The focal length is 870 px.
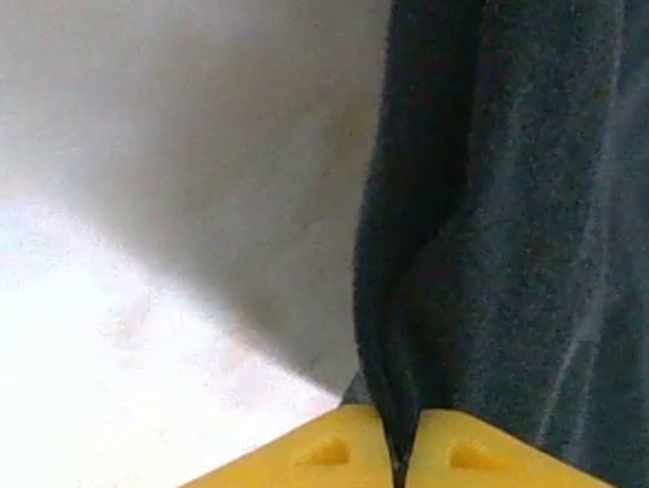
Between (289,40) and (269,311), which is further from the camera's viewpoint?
(269,311)

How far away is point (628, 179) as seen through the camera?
232 mm

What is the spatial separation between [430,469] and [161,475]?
0.10 m

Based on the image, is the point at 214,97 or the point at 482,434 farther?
the point at 214,97

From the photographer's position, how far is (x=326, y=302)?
177mm

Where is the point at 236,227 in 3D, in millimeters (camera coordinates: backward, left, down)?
(-152, 15, -3)

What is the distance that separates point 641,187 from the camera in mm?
240

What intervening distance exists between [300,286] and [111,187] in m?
0.05

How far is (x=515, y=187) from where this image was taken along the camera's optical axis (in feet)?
0.45

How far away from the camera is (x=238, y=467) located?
0.265 feet

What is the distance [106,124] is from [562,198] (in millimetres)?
72

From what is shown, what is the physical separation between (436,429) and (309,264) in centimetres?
8.3

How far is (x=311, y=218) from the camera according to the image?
0.16 metres

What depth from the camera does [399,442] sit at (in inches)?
3.36

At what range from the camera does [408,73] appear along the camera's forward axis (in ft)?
0.45

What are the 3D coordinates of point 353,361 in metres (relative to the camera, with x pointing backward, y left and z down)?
(-0.192, -0.006, 0.025)
